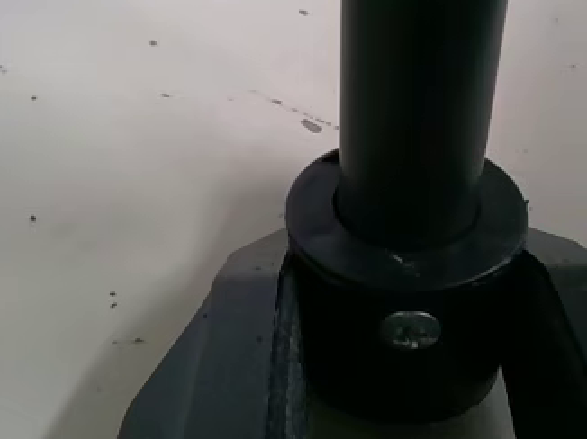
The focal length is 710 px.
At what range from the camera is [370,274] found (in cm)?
7.5

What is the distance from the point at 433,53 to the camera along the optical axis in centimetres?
6.5

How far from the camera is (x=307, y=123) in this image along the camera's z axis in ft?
0.433

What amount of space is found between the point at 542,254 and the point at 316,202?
2.6 centimetres

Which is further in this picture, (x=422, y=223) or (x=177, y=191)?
(x=177, y=191)

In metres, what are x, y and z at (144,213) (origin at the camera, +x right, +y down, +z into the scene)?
(-0.024, -0.001, 0.118)

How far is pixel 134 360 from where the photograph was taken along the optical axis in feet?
0.333

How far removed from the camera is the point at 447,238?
0.077 metres

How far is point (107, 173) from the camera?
0.404 feet

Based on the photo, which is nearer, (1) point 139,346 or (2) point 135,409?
(2) point 135,409

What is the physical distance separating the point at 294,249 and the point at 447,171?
1.9cm

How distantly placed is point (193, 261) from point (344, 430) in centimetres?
3.5

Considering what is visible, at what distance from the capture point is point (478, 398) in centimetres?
9.3

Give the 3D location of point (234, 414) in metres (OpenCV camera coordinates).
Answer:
(-0.005, 0.017, 0.062)

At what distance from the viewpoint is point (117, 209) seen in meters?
0.118

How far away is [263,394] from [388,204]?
0.024 meters

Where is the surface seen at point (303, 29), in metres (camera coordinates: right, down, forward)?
(0.002, -0.040, 0.148)

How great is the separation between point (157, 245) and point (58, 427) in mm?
31

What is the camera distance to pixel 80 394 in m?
0.098

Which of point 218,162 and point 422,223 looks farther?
point 218,162
